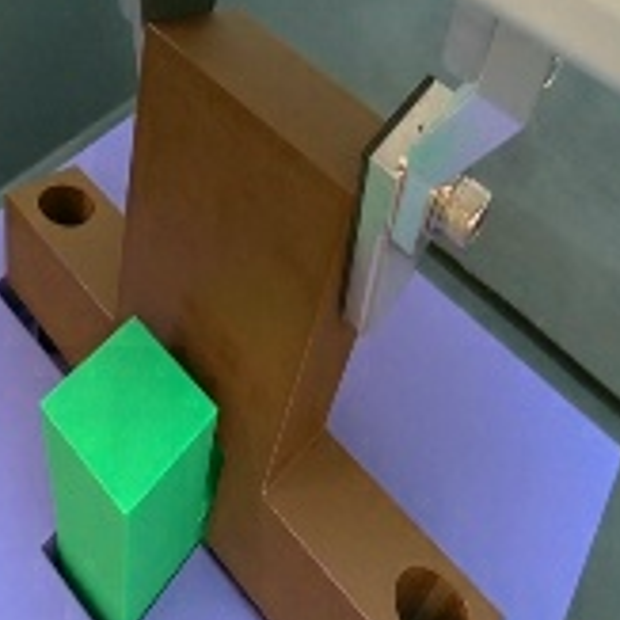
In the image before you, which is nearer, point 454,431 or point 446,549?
point 446,549

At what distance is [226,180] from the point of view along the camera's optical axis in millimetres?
130

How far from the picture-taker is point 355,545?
154 millimetres

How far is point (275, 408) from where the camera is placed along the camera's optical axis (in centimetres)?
14.1

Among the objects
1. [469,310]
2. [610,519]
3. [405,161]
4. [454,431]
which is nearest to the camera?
[405,161]

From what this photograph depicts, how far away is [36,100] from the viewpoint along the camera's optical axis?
0.31m

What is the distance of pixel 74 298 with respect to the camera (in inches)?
7.15

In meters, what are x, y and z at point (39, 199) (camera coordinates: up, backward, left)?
(0.029, -0.195, 0.093)

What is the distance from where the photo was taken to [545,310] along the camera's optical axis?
328mm

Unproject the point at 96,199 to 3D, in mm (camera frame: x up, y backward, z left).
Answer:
(29, -204, 76)

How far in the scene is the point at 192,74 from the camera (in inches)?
5.00

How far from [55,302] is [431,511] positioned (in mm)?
138

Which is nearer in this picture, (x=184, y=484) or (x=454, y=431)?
(x=184, y=484)

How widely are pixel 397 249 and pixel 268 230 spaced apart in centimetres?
2.7

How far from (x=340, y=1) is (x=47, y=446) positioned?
0.29m

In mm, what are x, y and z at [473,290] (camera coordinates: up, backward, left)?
(8, -345, -90)

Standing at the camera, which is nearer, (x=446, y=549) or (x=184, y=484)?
(x=184, y=484)

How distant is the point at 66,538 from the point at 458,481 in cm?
13.2

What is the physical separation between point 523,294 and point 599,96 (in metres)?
0.08

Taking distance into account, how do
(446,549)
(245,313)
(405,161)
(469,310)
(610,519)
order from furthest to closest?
1. (469,310)
2. (610,519)
3. (446,549)
4. (245,313)
5. (405,161)

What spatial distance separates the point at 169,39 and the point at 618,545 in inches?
10.34

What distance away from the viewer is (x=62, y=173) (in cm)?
20.5

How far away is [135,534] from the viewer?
133 mm
